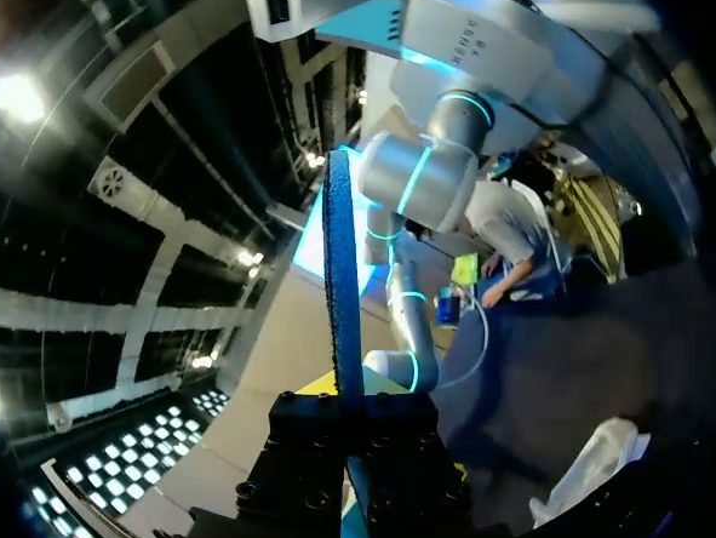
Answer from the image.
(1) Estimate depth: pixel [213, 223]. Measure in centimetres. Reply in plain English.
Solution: Along the camera's viewing axis, pixel [213, 223] is 481 cm out.
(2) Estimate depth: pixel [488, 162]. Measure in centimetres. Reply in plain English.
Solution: Along the camera's viewing axis, pixel [488, 162] is 225 cm out.
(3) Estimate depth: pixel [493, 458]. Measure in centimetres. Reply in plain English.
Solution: Along the camera's viewing axis, pixel [493, 458] is 41 cm out.
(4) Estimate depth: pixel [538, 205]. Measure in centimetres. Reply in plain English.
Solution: Along the camera's viewing axis, pixel [538, 205] is 84 cm out.
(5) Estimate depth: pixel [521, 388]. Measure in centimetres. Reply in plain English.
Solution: Along the camera's viewing axis, pixel [521, 388] is 48 cm out.
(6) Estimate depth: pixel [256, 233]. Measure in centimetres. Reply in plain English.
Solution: Along the camera's viewing axis, pixel [256, 233] is 632 cm out.
